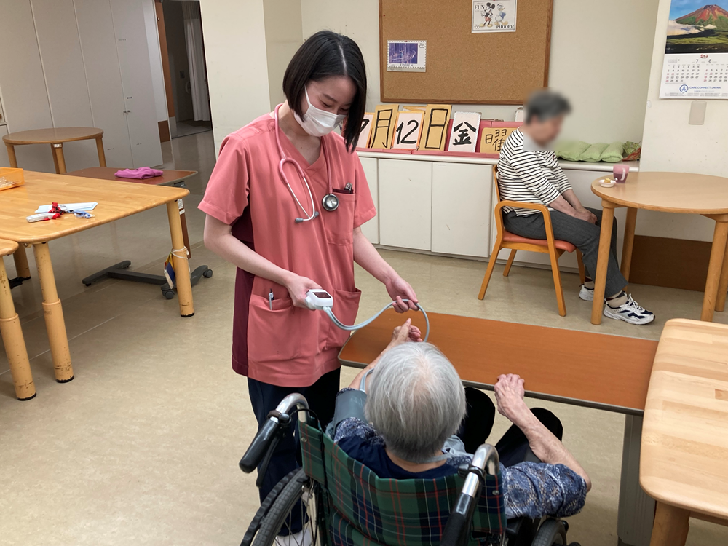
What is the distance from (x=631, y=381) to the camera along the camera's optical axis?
1.52 metres

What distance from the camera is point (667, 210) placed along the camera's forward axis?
9.29ft

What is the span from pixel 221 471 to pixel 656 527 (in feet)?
5.09

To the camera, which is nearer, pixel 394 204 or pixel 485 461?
pixel 485 461

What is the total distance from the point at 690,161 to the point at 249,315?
9.91ft

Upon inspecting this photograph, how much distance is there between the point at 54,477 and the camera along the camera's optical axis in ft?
7.34

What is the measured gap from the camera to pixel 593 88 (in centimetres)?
98

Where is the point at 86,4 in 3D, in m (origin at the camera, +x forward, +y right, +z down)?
(6.64, -3.04, -2.94)

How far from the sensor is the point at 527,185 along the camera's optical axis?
3078mm

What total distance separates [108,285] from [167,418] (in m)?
1.81

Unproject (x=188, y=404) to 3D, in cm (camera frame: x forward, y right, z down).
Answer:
(269, -78, 58)

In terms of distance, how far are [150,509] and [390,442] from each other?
1279 mm

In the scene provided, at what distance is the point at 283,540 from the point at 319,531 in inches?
17.6

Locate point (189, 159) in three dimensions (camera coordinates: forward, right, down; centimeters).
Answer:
(822, -236, -153)

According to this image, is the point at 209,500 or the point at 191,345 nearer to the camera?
the point at 209,500

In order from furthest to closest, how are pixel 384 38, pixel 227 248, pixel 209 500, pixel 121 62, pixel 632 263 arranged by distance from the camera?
pixel 121 62 > pixel 384 38 > pixel 632 263 > pixel 209 500 > pixel 227 248

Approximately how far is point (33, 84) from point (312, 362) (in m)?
5.99

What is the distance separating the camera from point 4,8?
579 cm

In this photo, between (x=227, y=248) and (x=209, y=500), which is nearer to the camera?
(x=227, y=248)

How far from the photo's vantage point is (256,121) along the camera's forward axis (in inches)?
59.6

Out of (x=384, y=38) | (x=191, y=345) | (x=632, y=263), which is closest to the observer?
(x=191, y=345)

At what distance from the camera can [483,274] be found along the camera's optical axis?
161 inches

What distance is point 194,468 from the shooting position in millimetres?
2270
